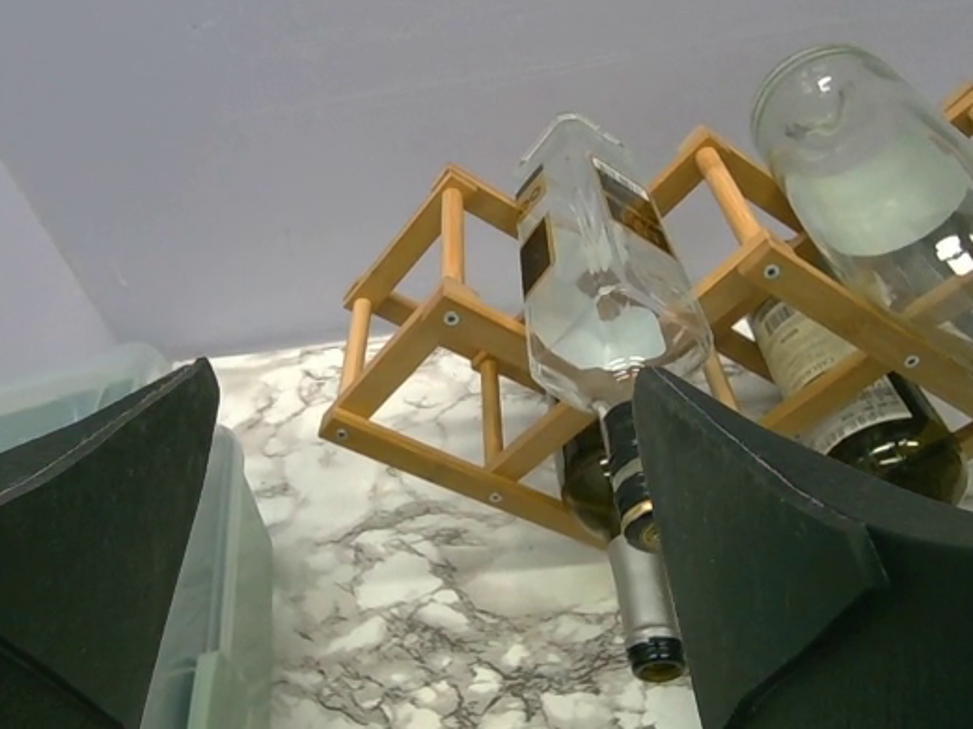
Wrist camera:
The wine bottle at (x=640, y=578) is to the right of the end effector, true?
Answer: Yep
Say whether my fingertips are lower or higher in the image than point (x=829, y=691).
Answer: Higher
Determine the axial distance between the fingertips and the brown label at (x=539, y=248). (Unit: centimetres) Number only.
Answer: 17.7
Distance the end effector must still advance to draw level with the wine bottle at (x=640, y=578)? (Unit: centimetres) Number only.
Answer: 4.6
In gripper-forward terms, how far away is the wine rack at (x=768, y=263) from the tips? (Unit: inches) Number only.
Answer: 5.6
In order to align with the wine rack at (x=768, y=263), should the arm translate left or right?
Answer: right
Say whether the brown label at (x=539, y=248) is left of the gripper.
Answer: Nope
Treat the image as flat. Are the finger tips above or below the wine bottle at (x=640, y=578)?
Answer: Above
